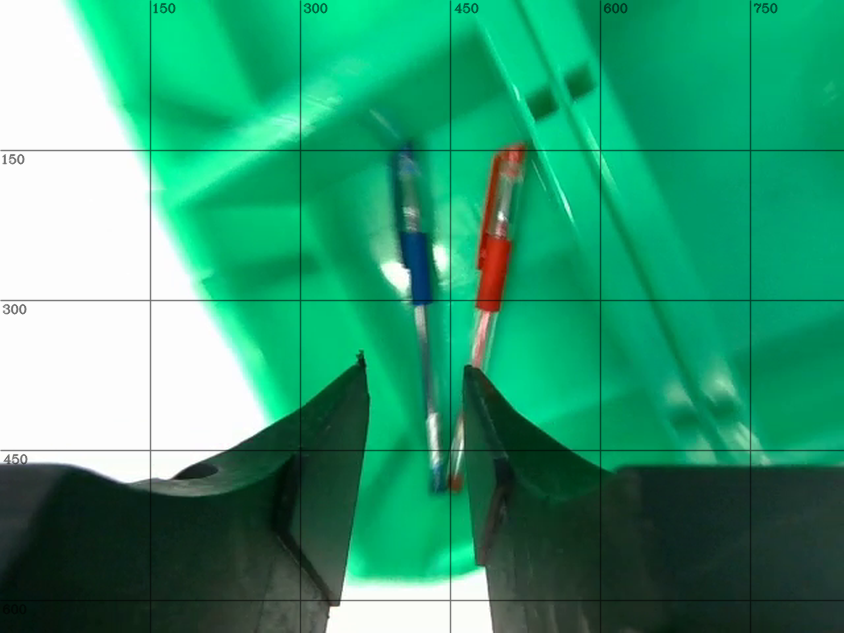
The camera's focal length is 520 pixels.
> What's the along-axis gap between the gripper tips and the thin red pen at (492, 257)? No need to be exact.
7 cm
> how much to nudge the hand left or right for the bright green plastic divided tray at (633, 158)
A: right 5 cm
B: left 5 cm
A
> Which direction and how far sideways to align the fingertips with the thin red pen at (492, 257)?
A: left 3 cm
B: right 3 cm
B
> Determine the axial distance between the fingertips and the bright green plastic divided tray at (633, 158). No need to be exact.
3 cm
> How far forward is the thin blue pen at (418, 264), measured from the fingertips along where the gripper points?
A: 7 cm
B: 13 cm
A
